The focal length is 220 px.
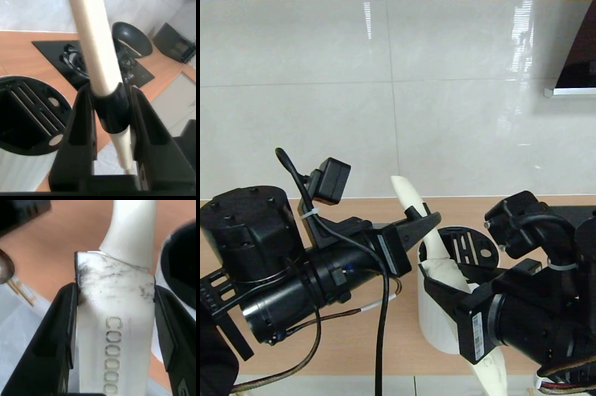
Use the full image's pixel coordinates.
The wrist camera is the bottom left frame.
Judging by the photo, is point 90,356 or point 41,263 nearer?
point 90,356

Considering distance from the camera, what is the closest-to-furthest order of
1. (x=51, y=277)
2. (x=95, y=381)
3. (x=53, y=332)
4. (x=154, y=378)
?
(x=53, y=332) < (x=95, y=381) < (x=154, y=378) < (x=51, y=277)

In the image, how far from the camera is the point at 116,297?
122 mm

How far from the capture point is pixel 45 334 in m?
0.095

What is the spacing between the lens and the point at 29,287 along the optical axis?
21.16 inches

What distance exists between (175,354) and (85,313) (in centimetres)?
5.3

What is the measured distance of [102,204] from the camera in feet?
2.203

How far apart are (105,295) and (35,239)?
1.870 ft

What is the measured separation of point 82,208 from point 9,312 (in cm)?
86.9

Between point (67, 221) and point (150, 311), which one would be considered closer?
point (150, 311)

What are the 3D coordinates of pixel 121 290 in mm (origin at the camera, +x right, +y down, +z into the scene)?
(13, -4, 121)

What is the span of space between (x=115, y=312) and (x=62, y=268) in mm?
452

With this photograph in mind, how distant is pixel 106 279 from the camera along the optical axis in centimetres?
12.1

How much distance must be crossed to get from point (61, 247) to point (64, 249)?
1.4cm

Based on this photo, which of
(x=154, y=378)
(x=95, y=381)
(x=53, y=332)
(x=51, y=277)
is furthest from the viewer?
(x=51, y=277)

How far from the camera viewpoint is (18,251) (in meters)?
0.619

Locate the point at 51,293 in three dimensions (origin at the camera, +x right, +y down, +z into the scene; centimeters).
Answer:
(-11.0, -0.9, 51.5)

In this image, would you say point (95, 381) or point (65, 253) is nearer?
point (95, 381)

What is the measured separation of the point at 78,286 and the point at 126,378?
62mm

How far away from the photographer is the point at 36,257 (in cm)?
59.3

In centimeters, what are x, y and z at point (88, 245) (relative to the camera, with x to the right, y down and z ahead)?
(-2.7, -14.1, 58.5)

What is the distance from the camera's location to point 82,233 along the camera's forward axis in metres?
0.615

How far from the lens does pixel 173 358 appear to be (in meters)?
0.095
